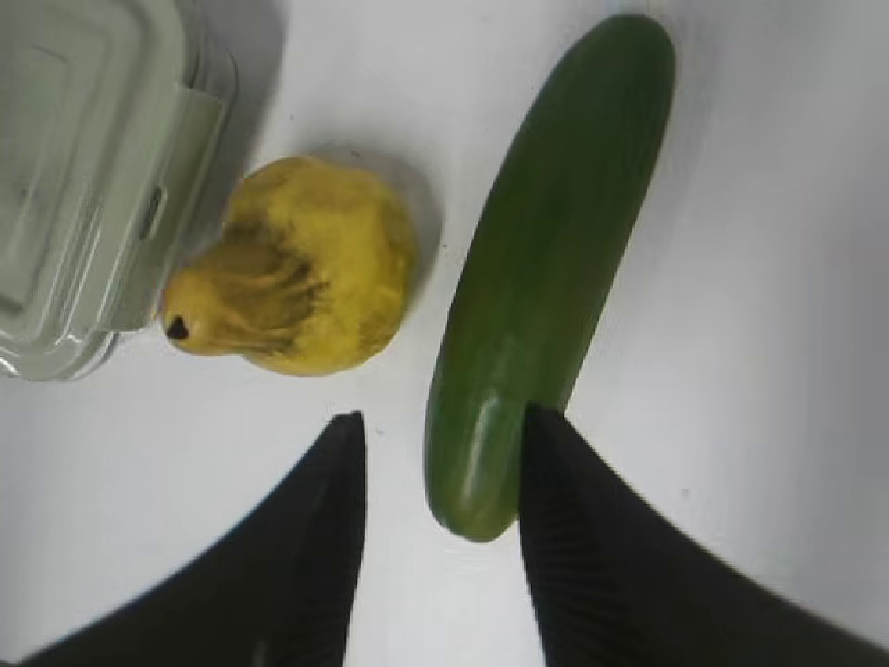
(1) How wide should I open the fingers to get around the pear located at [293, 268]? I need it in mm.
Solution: roughly 65 millimeters
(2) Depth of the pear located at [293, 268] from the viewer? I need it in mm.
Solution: roughly 199 millimeters
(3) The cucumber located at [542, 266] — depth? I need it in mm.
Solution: roughly 210 millimeters
